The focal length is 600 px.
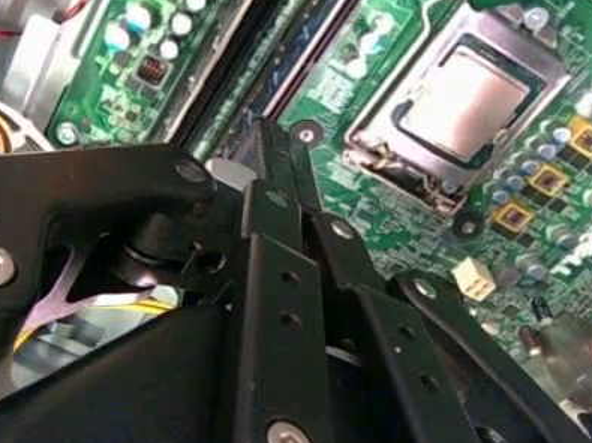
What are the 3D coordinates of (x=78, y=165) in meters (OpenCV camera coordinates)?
(-0.037, -0.010, 0.098)

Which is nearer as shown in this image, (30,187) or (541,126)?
(30,187)

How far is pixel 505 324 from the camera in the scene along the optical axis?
26.8 cm

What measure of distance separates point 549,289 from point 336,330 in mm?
179

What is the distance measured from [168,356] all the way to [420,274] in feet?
0.230

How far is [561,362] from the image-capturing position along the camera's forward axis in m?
0.259

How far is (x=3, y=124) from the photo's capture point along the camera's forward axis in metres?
0.182

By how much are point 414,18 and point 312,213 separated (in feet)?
0.295

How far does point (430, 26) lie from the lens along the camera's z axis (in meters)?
0.192

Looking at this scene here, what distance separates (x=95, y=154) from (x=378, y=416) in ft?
0.211

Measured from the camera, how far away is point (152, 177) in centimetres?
10.8

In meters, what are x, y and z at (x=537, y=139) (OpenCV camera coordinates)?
(0.083, -0.029, 0.215)

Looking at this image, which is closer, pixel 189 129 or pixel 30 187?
pixel 30 187

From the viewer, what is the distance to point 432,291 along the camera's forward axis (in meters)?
0.128

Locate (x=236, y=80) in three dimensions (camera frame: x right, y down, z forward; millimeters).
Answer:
(-20, -47, 195)

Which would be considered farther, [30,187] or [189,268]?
[189,268]

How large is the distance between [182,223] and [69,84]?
11.5 centimetres

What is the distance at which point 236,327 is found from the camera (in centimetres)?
8.4

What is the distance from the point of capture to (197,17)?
17.8 centimetres

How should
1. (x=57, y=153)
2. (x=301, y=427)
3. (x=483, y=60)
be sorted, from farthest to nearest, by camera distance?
(x=483, y=60), (x=57, y=153), (x=301, y=427)

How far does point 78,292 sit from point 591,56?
0.594ft

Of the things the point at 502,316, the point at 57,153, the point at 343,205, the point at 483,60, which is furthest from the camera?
the point at 502,316

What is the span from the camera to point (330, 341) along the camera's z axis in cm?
10.8
